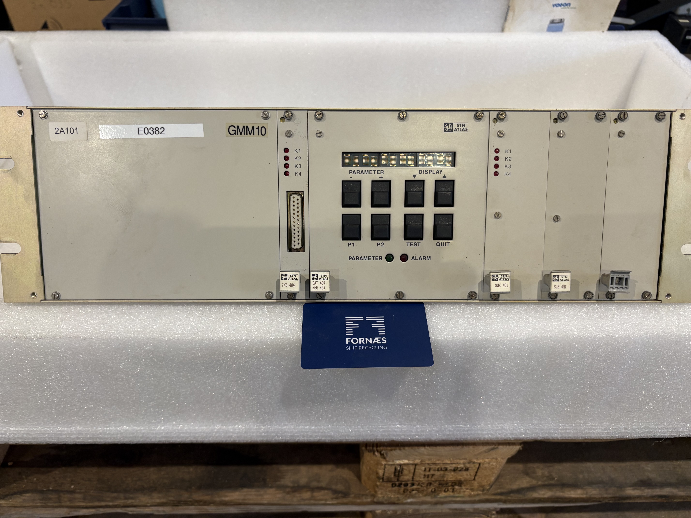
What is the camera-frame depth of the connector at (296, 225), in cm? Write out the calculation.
Edge pixels: (295, 191), (296, 252)
Real size parallel to the image plane ≈ 4.2 cm
Size in pixels = √((296 - 295)² + (252 - 191)²) = 61 px
Focal length ≈ 520 px
Distance = focal length · real size / size in pixels = 520 · 4.2 / 61 = 35.8 cm
